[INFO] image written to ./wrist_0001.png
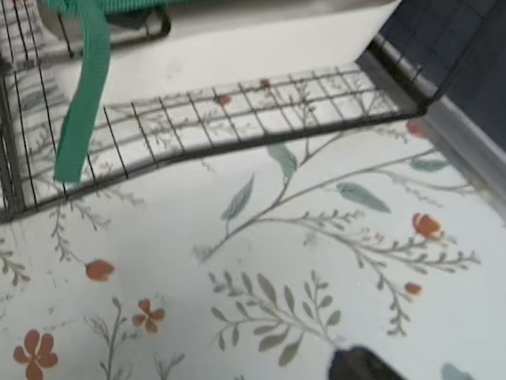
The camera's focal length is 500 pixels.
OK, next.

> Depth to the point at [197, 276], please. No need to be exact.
23 cm
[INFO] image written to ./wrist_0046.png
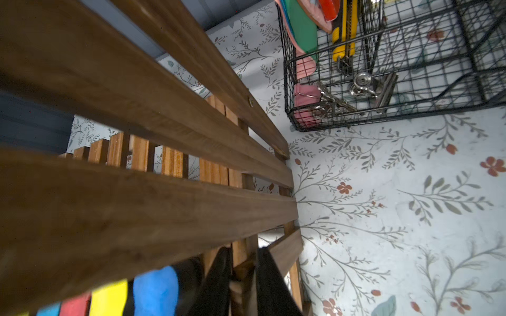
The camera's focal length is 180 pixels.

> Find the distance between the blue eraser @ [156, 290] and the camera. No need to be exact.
10 cm
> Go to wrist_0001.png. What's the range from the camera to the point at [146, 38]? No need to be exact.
18 cm
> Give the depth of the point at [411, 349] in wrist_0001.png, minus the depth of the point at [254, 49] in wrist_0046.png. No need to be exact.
-10 cm
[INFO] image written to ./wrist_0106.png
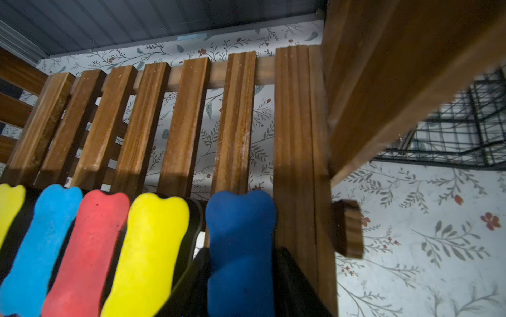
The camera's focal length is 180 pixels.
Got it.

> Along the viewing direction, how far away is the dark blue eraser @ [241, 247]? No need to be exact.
9 cm
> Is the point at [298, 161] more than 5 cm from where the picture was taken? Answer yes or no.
yes
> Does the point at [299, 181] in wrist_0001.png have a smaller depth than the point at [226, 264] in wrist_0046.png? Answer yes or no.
no
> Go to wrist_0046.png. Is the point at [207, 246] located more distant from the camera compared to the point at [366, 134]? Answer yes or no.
no
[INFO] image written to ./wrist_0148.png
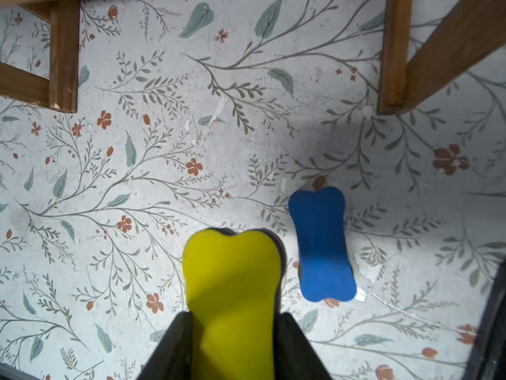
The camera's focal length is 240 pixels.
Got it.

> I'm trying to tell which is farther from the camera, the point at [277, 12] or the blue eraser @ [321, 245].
the point at [277, 12]
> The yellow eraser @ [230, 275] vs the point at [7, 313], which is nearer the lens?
the yellow eraser @ [230, 275]
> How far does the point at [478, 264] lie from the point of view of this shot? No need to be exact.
16 cm
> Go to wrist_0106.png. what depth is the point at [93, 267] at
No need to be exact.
10 cm
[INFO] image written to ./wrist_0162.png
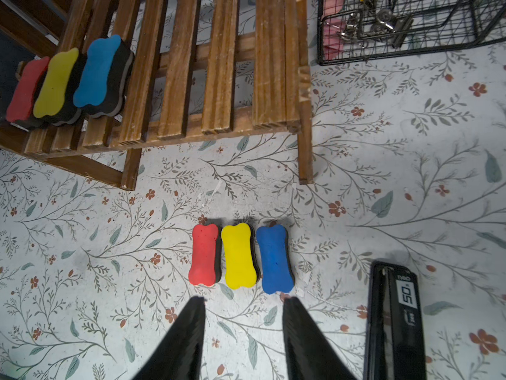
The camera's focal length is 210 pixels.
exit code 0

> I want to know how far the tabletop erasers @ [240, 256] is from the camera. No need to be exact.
26 cm
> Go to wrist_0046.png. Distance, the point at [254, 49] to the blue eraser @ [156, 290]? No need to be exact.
36 cm
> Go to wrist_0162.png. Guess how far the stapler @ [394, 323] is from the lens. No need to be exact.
19 cm
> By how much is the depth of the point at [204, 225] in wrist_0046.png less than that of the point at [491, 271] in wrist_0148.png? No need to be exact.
9 cm
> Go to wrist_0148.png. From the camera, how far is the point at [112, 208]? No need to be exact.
22 cm
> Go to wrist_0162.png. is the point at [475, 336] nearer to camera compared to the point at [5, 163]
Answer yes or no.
yes
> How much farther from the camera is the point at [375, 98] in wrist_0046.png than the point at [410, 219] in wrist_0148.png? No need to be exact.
5 cm
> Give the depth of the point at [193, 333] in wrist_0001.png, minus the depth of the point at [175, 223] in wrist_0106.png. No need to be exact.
12 cm
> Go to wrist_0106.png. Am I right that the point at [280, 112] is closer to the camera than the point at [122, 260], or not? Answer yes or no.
no
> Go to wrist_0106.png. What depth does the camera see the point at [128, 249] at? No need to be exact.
10 cm
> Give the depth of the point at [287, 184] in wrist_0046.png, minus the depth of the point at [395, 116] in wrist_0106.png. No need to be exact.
17 cm
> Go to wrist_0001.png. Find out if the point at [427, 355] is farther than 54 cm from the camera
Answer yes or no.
no
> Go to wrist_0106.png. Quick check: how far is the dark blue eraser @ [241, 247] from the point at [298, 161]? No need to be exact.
6 cm
